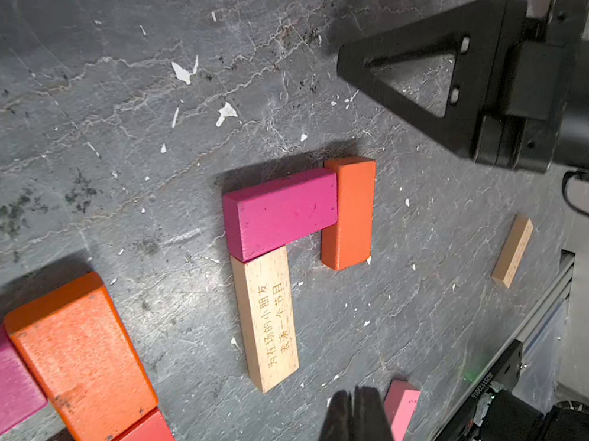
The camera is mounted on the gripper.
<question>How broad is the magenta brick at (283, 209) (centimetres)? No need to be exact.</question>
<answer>3 centimetres</answer>
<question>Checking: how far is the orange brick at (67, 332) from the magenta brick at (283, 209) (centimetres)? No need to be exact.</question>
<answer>9 centimetres</answer>
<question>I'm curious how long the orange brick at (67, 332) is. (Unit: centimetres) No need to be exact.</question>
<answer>6 centimetres</answer>
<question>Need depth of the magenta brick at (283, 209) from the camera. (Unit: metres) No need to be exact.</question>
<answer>0.19 metres</answer>
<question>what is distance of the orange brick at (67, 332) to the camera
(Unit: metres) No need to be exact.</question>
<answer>0.14 metres</answer>
